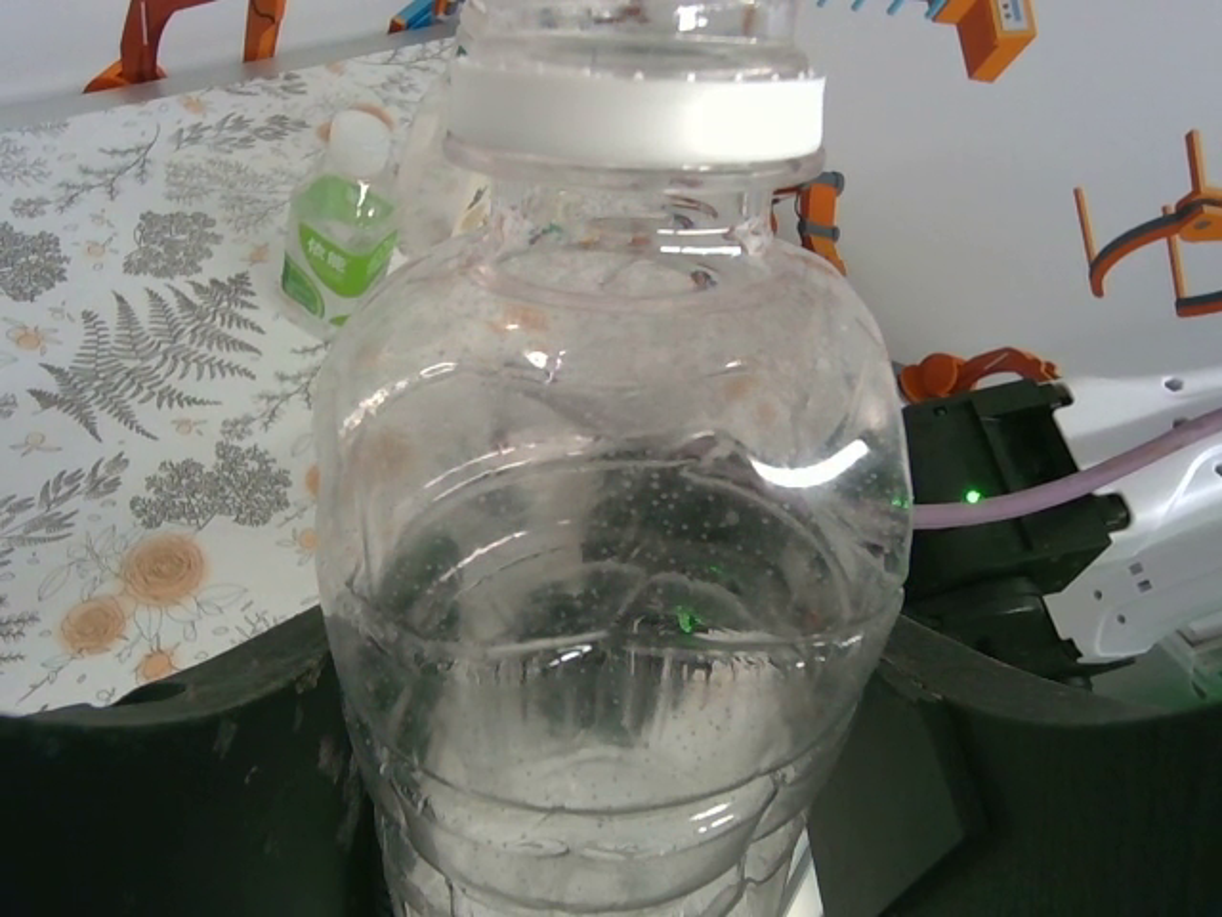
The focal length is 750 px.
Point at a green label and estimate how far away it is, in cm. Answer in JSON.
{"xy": [346, 272], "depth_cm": 46.5}
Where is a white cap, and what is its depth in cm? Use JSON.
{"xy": [358, 148], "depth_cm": 41.4}
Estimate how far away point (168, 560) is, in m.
0.41
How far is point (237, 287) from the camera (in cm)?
51.6
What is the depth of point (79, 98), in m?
0.55
